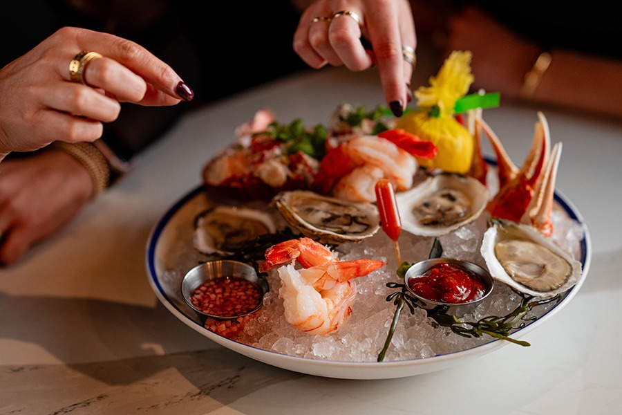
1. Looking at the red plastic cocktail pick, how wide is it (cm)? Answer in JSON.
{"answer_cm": 1.3}
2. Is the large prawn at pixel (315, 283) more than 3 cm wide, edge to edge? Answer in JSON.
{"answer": true}
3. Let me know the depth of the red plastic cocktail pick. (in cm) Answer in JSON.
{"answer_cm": 62.2}
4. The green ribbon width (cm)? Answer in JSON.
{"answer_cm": 1.2}
